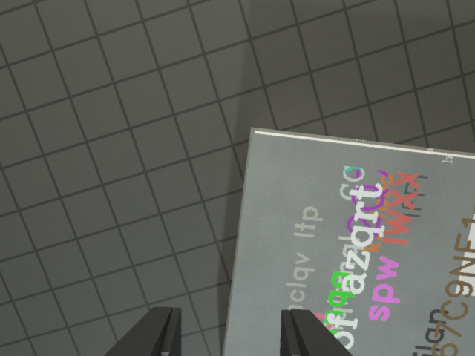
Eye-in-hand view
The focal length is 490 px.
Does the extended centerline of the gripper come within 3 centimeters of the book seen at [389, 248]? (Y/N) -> N
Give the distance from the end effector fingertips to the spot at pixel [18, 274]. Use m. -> 0.162 meters
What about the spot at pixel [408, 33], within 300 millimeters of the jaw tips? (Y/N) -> Y
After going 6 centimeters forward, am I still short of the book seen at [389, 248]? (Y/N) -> Y
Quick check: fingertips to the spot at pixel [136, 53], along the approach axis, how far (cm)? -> 11.1 centimeters
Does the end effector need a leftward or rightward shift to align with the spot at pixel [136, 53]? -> left
